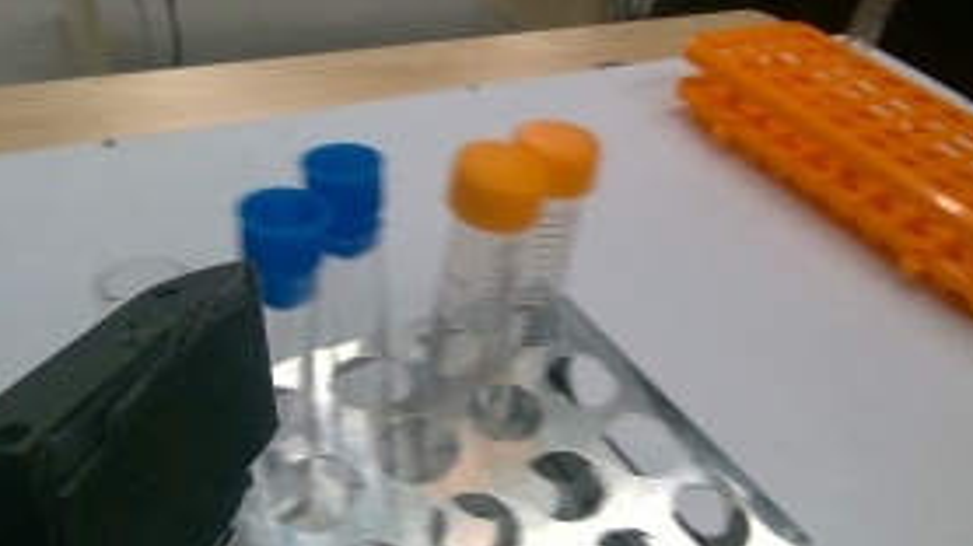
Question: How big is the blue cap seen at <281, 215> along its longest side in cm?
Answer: Approximately 2 centimetres

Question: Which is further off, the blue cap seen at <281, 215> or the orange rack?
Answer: The orange rack

